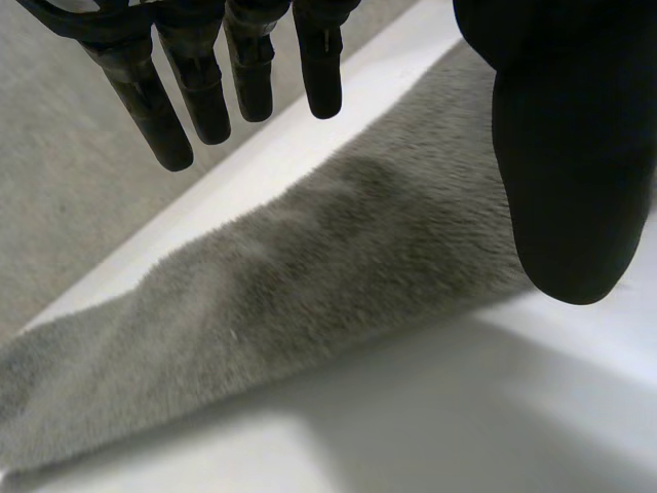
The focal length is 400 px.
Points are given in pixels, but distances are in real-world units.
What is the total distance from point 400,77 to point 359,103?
57 mm

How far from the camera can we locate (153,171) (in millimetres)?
679

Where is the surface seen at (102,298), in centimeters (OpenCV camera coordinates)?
(-27.3, 5.8, 48.0)

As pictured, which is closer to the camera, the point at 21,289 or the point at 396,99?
the point at 396,99

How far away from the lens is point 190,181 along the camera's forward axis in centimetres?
71.3

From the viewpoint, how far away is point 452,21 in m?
0.553

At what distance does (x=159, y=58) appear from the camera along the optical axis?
0.650 meters

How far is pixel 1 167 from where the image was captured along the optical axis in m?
0.576

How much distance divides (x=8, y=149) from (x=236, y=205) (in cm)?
39.0

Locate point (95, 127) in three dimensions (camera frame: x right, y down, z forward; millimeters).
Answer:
(-366, -191, 626)

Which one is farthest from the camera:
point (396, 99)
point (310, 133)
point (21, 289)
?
point (21, 289)

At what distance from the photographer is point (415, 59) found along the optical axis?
19.94 inches

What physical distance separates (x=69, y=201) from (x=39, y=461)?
47.0 cm

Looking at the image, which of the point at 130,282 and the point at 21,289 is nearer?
the point at 130,282

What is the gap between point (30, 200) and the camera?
0.600 meters

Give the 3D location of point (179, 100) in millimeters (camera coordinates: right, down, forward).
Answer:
(-253, -252, 675)

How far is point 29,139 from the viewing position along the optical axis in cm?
58.6

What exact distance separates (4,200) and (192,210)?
11.26 inches

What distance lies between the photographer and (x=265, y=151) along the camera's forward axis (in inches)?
23.17

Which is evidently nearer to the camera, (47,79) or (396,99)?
(396,99)

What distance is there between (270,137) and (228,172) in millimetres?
90

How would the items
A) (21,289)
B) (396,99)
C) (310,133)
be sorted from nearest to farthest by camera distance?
(396,99) < (310,133) < (21,289)

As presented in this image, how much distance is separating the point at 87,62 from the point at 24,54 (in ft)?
0.252
